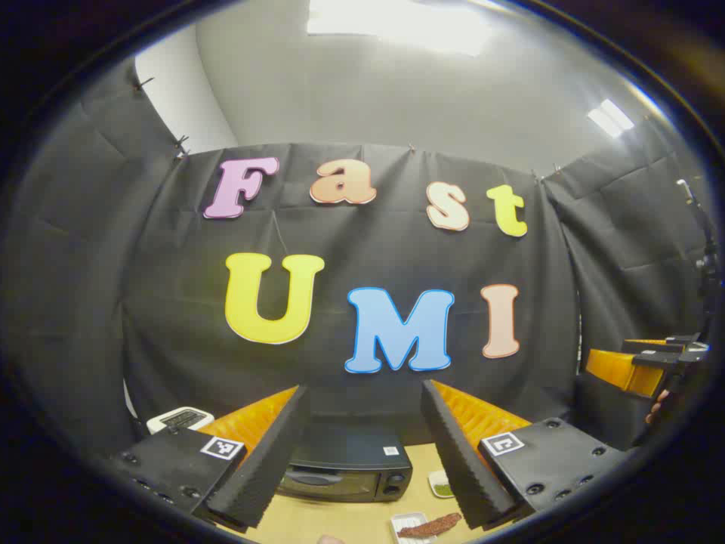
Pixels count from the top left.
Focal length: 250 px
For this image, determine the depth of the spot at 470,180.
About 977 mm.

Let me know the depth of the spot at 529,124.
About 1361 mm.

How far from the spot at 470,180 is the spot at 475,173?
About 72 mm.

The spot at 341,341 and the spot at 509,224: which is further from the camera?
The spot at 509,224.

